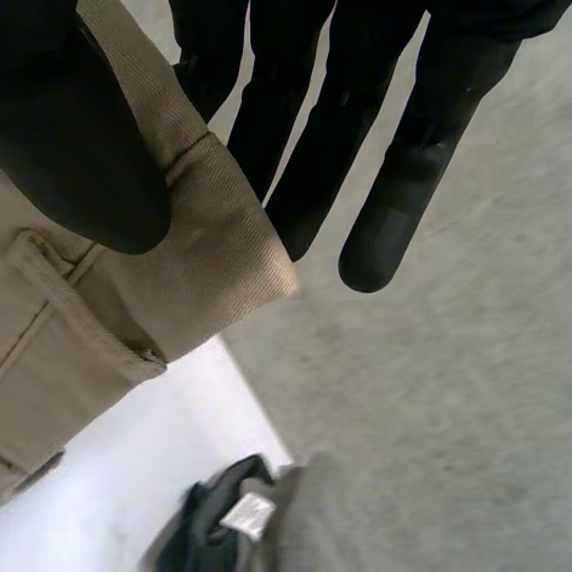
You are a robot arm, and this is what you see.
[request] How wide is the white printed label @ x=249, y=516 from the gripper's point of view?
[reply] ~31 millimetres
[request] distance camera the white printed label @ x=249, y=516
[reply] ~417 millimetres
